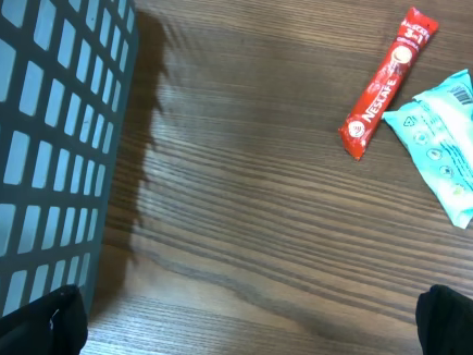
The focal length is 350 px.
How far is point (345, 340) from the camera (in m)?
0.315
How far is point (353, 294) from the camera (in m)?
0.319
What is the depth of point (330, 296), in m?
0.320
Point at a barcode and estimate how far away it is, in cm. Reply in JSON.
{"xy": [459, 92], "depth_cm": 30.1}
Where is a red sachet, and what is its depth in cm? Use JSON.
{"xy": [419, 26], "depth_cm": 33.3}
